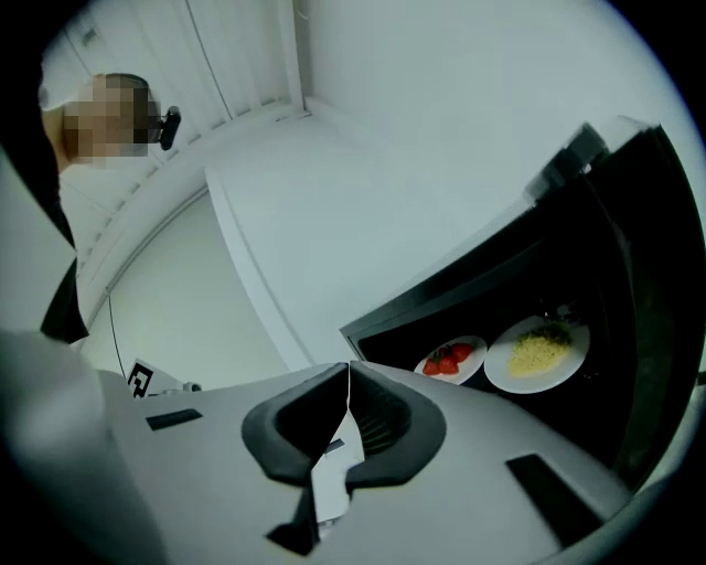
What's the distance from my viewpoint to the surface at [493, 349], in metres?
=> ~0.205 m.
What's the distance from my viewpoint to the surface at [365, 192], in metres?
=> ~0.872 m.
What's the distance from my viewpoint to the surface at [307, 138], in metres?
=> ~1.047 m.
What's the distance from my viewpoint to the surface at [248, 306], in metres?
=> ~0.796 m.
What's the distance from my viewpoint to the fruit plate @ [451, 361], in metres?
=> ~0.235 m.
What's the distance from my viewpoint to the surface at [338, 179], in metres?
=> ~0.907 m.
How far do you reckon the surface at [338, 179] is from the fruit plate @ [451, 361], in metres?
=> ~1.028 m.
Work out how far the surface at [295, 201] is from the camera's viewpoint. I need it in metres.
=> ~0.870 m.
